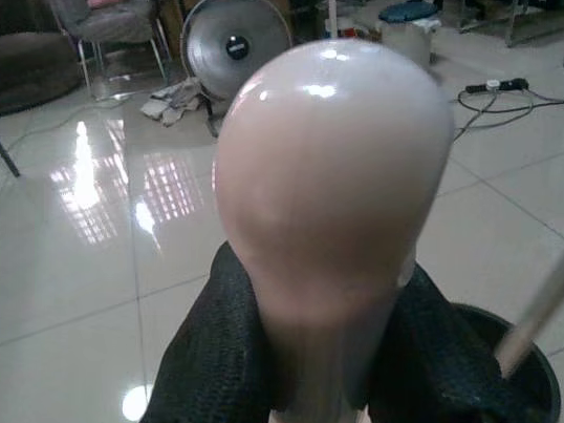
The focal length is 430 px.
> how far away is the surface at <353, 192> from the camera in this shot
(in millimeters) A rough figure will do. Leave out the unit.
71
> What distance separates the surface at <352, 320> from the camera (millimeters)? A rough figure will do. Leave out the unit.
61
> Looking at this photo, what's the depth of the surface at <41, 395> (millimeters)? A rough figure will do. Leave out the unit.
860
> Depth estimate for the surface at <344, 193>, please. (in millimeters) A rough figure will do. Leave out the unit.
71
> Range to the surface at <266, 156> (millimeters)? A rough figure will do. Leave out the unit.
73
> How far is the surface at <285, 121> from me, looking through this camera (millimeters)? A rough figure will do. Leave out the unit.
72
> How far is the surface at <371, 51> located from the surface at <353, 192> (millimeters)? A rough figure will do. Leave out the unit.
26
